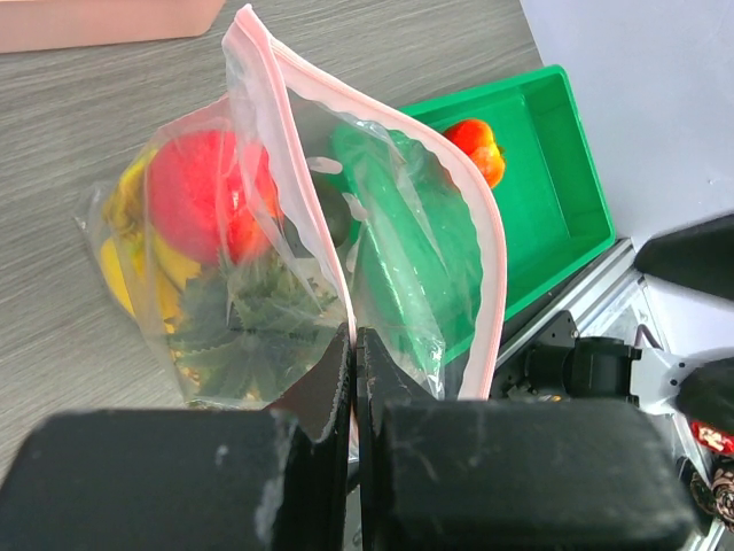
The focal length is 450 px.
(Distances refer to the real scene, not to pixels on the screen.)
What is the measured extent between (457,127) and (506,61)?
193 mm

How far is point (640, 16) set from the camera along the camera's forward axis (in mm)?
570

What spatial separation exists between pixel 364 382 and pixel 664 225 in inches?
29.80

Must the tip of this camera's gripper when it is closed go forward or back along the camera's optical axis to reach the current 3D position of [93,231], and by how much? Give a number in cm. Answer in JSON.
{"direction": "forward", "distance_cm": 19.8}

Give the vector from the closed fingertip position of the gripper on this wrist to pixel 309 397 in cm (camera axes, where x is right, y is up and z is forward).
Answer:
(-0.8, -0.5, -6.4)

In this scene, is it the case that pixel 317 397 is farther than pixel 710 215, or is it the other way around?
pixel 710 215

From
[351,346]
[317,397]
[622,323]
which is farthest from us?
[622,323]

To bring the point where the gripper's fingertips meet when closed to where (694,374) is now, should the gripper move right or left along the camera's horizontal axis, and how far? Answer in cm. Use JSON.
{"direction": "right", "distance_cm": 30.5}

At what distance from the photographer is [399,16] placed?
52.0 centimetres

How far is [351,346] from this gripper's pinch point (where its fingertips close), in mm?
25

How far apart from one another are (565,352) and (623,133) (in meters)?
0.358

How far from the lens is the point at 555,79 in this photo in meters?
0.580

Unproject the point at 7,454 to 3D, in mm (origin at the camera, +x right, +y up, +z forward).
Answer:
(-253, -123, 313)

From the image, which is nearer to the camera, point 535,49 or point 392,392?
point 392,392

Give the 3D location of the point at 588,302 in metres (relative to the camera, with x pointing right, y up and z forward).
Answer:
(0.331, -0.037, 0.673)

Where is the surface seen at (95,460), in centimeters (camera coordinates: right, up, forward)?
(-1.9, -1.3, 3.1)

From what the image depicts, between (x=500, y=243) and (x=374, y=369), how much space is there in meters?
0.107

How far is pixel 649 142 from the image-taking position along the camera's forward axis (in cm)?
63.7

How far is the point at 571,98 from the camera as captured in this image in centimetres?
58.1

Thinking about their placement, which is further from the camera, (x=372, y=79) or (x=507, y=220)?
(x=507, y=220)

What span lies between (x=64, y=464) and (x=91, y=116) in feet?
1.322

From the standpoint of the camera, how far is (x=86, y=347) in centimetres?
34.1

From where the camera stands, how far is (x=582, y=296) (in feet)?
2.177

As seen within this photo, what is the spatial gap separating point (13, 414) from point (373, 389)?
1.135 ft

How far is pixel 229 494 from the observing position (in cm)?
3.0

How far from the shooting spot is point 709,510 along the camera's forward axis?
784 mm

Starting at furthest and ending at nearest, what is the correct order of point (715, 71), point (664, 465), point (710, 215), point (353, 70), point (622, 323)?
point (622, 323)
point (710, 215)
point (715, 71)
point (353, 70)
point (664, 465)
